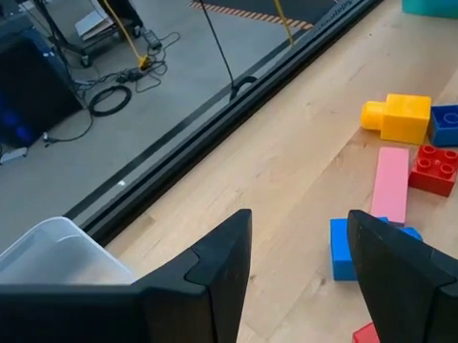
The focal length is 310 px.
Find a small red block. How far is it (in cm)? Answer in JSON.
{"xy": [436, 163], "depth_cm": 24.4}
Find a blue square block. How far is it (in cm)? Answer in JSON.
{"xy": [453, 128], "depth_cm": 25.8}
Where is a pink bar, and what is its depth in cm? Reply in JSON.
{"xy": [389, 195], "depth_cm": 23.4}
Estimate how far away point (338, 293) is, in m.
0.208
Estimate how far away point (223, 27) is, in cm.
252.1
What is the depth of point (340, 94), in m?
0.349
